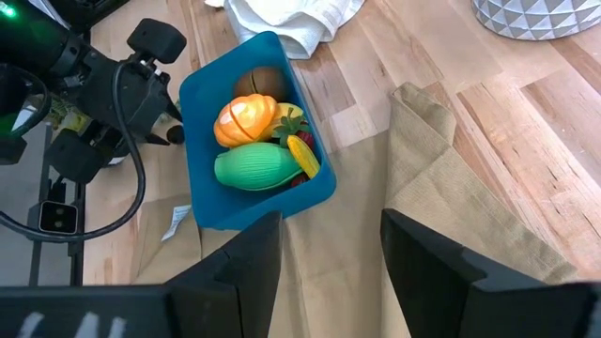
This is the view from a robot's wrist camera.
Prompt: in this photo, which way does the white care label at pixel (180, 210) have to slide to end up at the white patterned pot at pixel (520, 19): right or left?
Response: right

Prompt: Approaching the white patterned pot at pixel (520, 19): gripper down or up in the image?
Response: up

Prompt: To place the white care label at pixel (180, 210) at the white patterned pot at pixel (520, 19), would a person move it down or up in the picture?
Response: up

